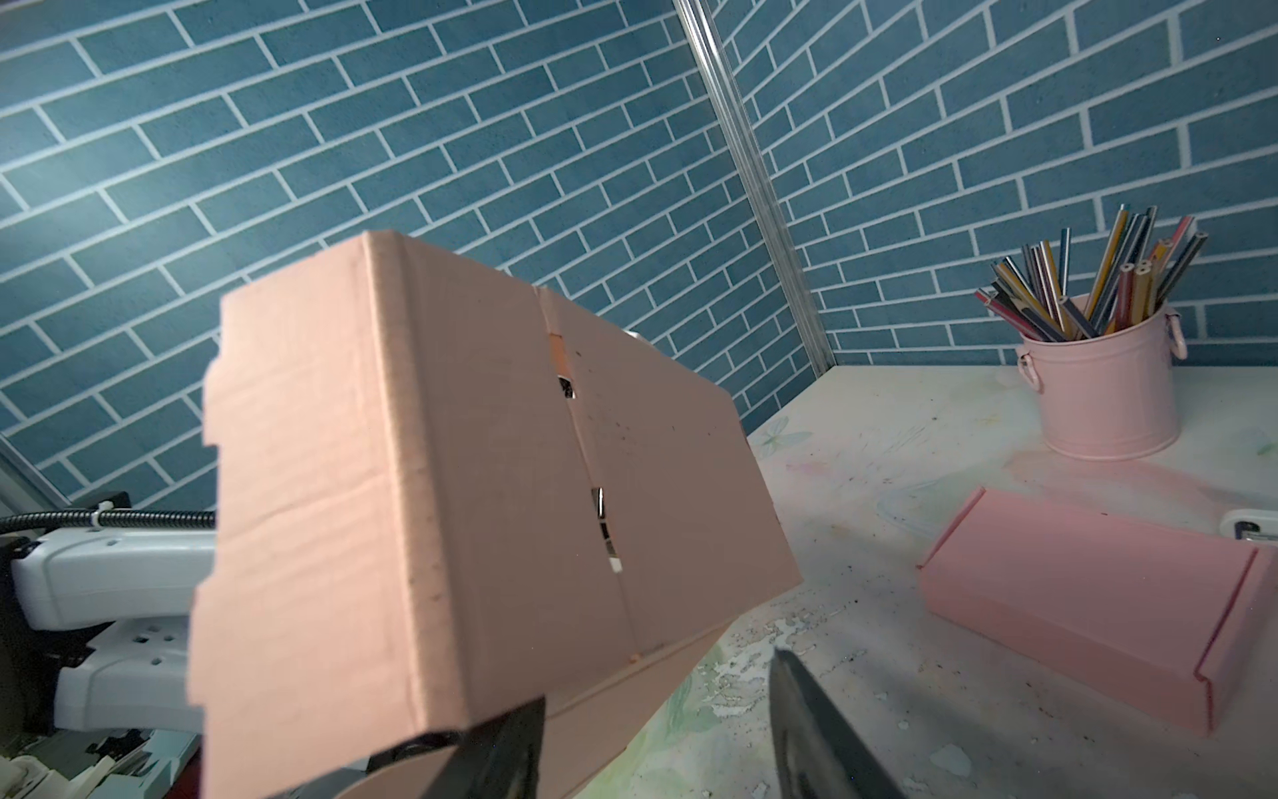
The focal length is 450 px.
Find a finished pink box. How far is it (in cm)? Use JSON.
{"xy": [1133, 603], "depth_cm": 27.1}
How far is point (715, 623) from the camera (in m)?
0.129
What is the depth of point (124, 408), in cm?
51.5
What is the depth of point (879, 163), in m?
0.636
